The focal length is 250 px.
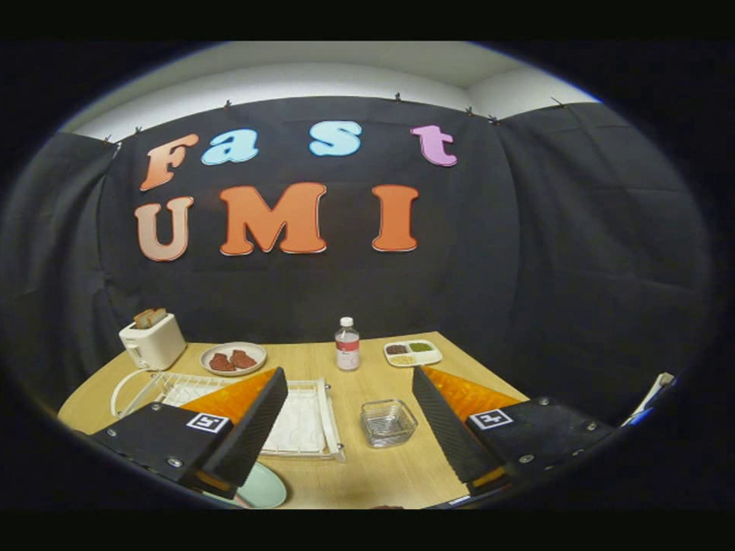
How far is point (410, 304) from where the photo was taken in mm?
885

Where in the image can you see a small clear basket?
[388, 422]

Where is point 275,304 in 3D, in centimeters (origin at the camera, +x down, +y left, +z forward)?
(11.0, 31.0, 80.0)

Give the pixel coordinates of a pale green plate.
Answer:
(264,487)

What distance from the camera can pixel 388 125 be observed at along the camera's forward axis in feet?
2.572

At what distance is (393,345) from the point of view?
766 millimetres

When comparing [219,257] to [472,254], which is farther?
[472,254]

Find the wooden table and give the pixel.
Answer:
[373, 474]

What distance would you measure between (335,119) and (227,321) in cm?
93.4

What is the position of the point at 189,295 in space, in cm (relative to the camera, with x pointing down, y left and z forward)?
(7.9, 64.1, 74.2)

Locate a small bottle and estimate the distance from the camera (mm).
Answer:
(347,344), 608 mm

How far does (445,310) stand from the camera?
0.916m

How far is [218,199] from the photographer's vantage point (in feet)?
2.361

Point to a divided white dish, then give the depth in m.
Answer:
[413,352], 0.716 m

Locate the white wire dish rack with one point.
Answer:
(304,428)

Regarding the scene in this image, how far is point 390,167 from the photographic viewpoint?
2.651 ft

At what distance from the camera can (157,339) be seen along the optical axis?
48.5 centimetres

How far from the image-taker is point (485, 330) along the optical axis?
3.078 feet

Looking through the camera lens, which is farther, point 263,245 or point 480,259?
point 480,259

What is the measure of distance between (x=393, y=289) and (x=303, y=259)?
326 mm

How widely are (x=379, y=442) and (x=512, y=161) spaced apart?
1174 millimetres

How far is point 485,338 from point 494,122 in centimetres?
111.3
